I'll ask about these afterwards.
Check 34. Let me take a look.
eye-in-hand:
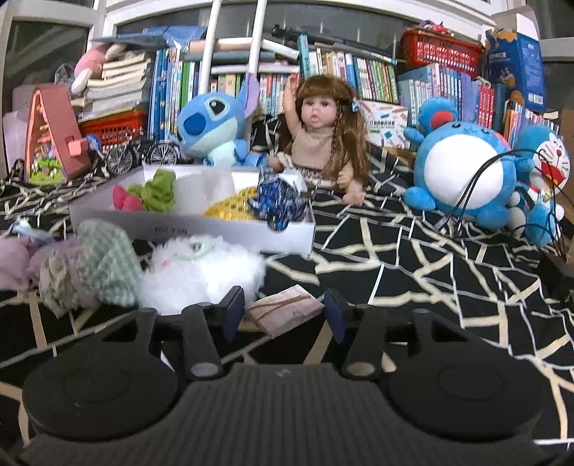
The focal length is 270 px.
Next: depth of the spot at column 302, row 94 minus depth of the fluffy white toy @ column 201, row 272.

25.9cm

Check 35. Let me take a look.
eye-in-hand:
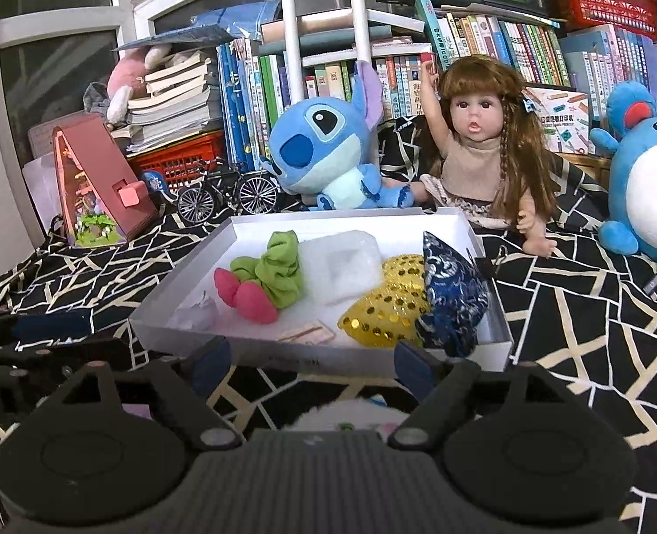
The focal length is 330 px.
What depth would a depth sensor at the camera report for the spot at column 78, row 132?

43.0cm

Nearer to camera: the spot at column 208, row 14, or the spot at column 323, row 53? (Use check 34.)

the spot at column 323, row 53

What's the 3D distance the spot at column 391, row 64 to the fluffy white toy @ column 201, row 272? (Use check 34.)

63.7cm

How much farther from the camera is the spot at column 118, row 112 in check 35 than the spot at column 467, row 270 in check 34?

22.2cm

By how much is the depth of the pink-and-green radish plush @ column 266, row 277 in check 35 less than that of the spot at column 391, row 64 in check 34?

24.2cm

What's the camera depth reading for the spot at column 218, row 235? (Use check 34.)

26.6cm

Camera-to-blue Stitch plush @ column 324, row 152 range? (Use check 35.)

39.2cm

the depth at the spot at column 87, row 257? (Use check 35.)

48.1cm

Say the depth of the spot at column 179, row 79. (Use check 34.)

52.5cm

